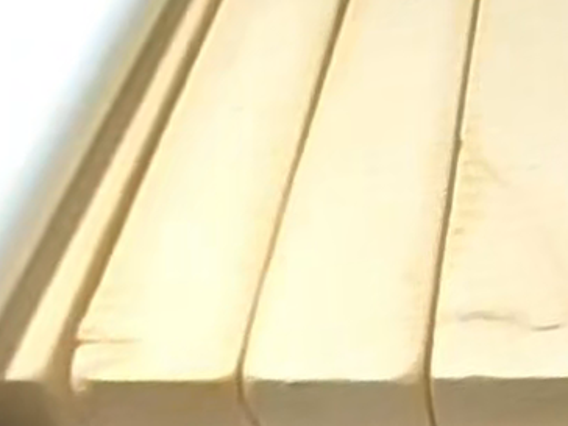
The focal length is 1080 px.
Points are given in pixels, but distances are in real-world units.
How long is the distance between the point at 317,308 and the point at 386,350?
40 mm

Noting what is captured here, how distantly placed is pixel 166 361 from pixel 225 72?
20.7cm

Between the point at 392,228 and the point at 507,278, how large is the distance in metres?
0.064

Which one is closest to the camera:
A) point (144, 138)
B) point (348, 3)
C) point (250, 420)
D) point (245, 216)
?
point (250, 420)

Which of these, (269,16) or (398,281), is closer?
(398,281)

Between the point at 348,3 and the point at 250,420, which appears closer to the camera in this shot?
the point at 250,420

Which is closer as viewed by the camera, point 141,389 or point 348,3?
point 141,389

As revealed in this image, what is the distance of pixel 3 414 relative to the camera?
1.582 ft

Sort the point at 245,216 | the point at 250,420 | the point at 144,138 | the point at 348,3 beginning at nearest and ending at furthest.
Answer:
the point at 250,420 < the point at 245,216 < the point at 144,138 < the point at 348,3

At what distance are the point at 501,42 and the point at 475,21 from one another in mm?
28

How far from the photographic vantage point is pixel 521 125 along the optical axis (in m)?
0.534

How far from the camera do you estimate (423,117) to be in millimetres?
545

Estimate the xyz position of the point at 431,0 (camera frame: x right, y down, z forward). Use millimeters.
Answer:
(87, -126, 635)

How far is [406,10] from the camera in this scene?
63.2cm

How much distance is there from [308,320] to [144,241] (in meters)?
0.100

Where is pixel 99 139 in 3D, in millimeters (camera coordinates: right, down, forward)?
(-95, -39, 588)

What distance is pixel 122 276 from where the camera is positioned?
511 millimetres

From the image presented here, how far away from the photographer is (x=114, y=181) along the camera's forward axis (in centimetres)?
56.1

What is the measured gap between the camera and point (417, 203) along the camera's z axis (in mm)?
501

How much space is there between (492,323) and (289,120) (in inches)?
7.17

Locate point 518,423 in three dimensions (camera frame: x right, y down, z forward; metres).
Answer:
(0.095, 0.086, 0.438)

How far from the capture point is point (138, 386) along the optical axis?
466 millimetres

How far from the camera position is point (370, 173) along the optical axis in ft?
1.717
